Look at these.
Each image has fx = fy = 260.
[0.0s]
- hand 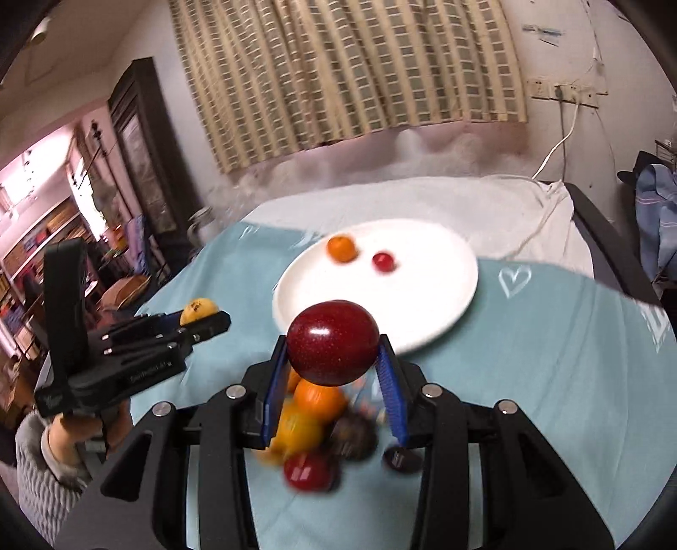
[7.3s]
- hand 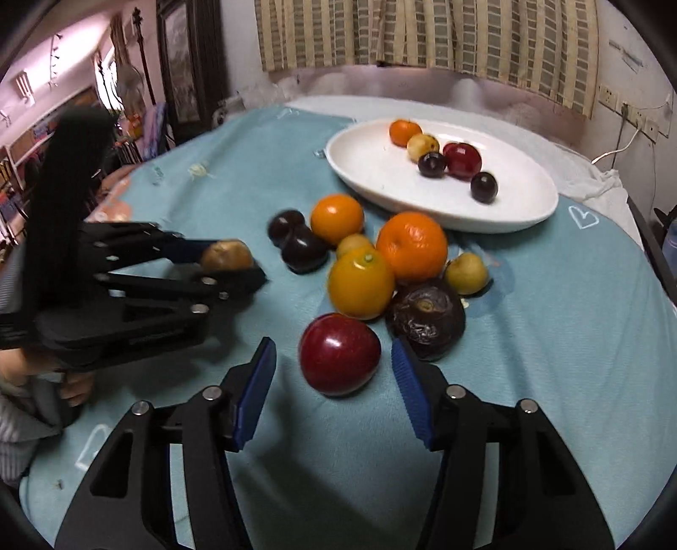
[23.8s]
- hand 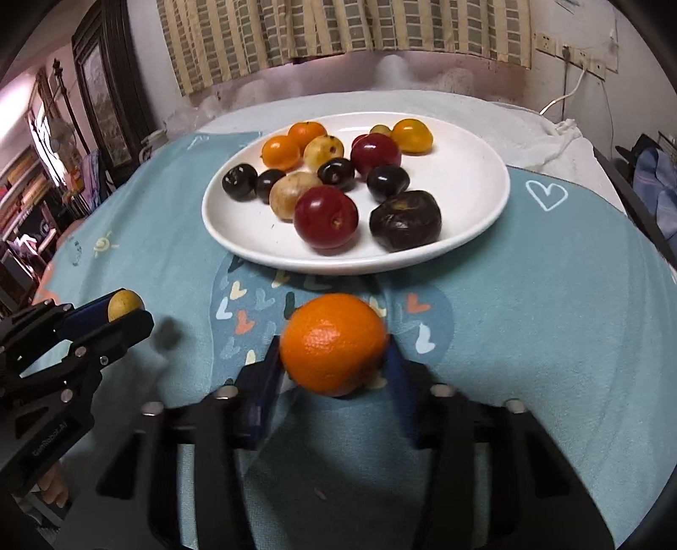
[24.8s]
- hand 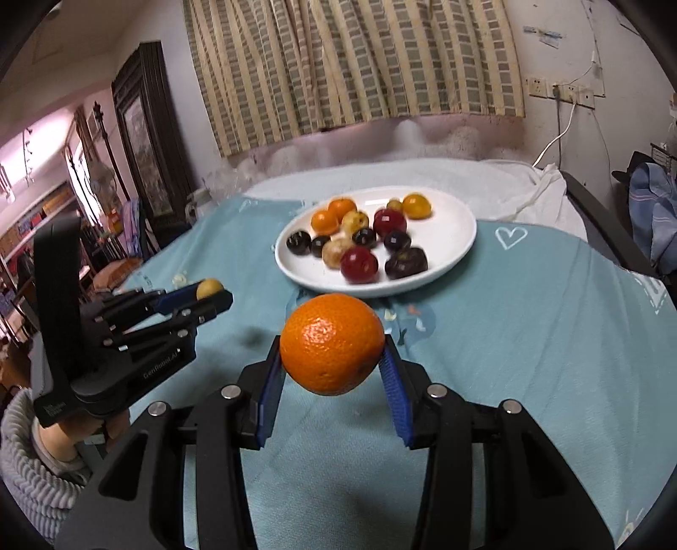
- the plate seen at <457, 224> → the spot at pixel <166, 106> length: 173.8cm
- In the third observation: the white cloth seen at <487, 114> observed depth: 30.7cm
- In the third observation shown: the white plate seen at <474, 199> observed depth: 16.5cm
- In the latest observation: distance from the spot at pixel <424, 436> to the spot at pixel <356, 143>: 117.3cm
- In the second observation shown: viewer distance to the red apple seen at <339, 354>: 10.6cm
